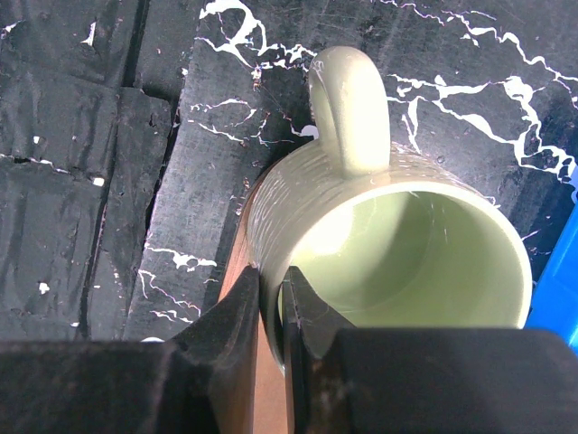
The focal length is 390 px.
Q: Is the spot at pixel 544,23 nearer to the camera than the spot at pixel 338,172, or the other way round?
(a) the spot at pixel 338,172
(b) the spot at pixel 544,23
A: (a)
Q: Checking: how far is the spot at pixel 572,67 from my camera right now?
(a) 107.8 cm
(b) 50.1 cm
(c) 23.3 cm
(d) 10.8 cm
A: (c)
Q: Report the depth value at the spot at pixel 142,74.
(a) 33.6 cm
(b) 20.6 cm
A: (b)
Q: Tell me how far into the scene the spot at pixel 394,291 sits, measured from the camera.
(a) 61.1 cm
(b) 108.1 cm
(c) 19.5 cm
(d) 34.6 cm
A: (c)
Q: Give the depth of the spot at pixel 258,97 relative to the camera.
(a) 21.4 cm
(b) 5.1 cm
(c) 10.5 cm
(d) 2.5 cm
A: (a)
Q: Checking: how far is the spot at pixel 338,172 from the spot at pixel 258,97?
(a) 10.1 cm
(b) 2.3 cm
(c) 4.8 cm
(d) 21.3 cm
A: (a)
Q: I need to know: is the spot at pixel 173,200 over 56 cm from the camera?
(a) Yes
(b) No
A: (b)
